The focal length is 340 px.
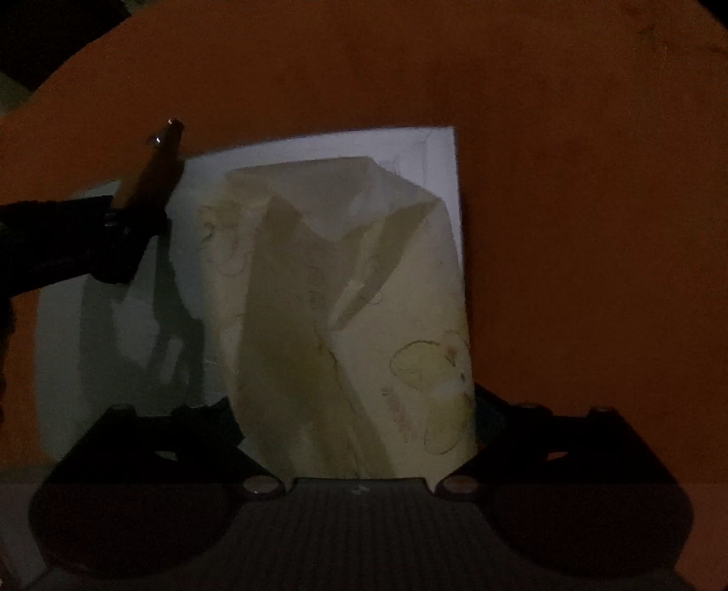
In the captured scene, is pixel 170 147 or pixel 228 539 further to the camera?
pixel 170 147

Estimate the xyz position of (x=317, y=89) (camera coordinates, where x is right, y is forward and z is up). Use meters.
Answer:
(-0.039, 0.209, 0.166)

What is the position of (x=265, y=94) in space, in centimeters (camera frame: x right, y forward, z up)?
(-8.3, 21.9, 17.4)

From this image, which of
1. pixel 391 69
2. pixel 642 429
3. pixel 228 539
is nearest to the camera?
pixel 228 539

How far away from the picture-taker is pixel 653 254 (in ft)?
0.499

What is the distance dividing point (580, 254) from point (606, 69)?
0.175 meters

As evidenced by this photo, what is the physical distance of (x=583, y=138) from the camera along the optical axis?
0.167 m

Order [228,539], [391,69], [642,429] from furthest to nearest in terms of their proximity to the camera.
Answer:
[391,69]
[642,429]
[228,539]

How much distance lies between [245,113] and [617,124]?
27.9 cm

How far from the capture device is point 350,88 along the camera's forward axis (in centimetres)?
20.3

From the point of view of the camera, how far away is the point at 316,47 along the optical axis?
21.6 cm

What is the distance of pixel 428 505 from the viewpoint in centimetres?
5.1

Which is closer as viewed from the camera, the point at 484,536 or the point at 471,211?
the point at 484,536

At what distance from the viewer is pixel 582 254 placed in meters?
0.163

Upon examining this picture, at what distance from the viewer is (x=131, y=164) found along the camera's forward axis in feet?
0.808

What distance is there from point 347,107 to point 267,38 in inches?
5.77

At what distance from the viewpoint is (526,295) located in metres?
0.168

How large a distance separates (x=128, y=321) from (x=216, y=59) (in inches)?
10.41

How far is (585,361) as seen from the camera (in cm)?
15.7

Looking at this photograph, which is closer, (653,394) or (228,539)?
(228,539)

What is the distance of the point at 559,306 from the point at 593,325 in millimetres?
23

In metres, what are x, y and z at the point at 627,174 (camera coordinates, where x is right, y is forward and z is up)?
(0.167, 0.159, 0.090)

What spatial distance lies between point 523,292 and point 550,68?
178mm
